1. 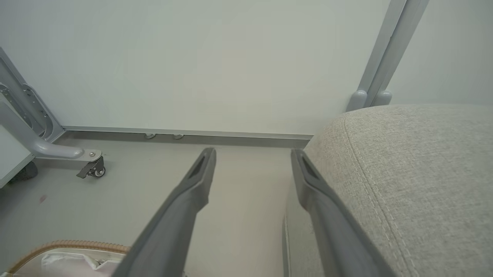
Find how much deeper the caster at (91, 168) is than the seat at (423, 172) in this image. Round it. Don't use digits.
thirty-eight centimetres
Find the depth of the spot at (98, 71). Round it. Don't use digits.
forty-nine centimetres
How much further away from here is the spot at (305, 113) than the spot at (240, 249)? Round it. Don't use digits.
twelve centimetres
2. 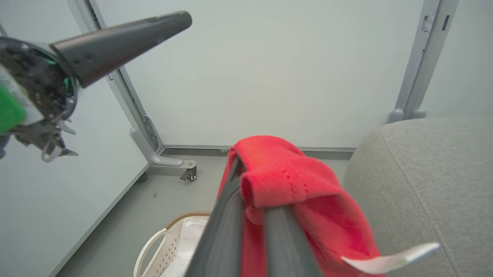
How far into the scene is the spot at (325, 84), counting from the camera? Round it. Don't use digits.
sixty centimetres
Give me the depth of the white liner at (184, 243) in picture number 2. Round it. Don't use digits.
forty-eight centimetres
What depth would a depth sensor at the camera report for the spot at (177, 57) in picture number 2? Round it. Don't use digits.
sixty-five centimetres
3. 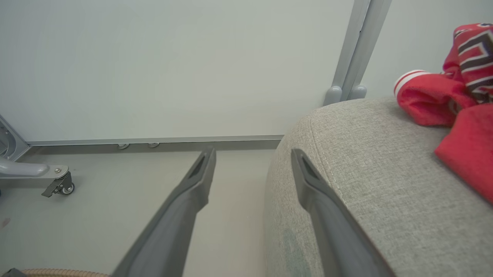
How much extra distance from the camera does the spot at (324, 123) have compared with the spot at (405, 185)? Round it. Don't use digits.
eight centimetres
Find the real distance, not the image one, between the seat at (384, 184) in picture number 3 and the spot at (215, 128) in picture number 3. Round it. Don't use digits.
forty-seven centimetres
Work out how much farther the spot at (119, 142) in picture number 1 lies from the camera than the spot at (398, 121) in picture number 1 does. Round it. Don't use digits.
forty-eight centimetres
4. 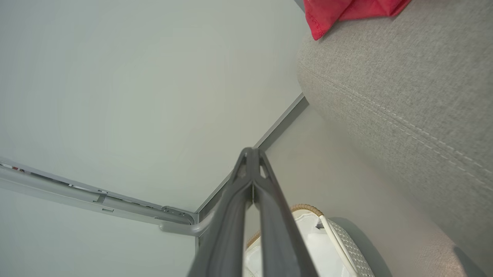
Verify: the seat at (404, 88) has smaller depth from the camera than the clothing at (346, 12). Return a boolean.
true
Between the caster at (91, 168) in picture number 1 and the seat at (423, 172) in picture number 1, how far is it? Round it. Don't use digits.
seventy centimetres
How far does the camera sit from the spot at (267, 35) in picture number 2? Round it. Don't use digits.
fifty-five centimetres
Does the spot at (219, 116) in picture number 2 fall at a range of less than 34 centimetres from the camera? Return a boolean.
false
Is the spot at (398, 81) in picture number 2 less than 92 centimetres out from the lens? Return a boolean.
true
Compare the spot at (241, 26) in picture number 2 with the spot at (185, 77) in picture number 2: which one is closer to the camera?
the spot at (241, 26) in picture number 2
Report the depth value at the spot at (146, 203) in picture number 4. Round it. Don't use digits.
eighty-four centimetres
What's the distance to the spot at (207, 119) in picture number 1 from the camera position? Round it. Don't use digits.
fifty-eight centimetres
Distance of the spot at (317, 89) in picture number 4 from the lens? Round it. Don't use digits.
thirty centimetres
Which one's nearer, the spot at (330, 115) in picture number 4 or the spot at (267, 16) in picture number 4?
the spot at (330, 115) in picture number 4
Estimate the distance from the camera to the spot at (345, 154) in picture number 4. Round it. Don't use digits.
fifty-four centimetres
